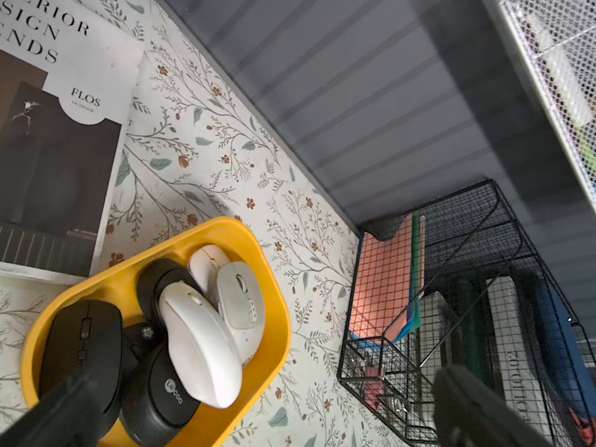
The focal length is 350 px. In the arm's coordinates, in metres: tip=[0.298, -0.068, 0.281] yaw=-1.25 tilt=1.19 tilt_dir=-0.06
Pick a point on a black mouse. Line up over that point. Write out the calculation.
Black mouse: at (84, 344)
Where the gripper would land: (19, 412)
Error right in the picture ~ 0.022 m
Error up in the picture ~ 0.042 m
Picture right, in the arm's axes = (cos(yaw), sin(yaw)) = (cos(-1.25), sin(-1.25)) = (0.315, -0.949)
Picture up, in the arm's axes = (-sin(yaw), cos(yaw)) = (0.949, 0.315)
Move = error right * picture right + error up * picture up = 0.022 * (0.315, -0.949) + 0.042 * (0.949, 0.315) = (0.047, -0.008) m
Target = tip + move = (0.298, -0.068) + (0.047, -0.008) = (0.345, -0.076) m
Length of the move = sqrt(0.047**2 + (-0.008)**2) = 0.048 m
Already lined up (within 0.02 m)? 0.048 >= 0.02, so no
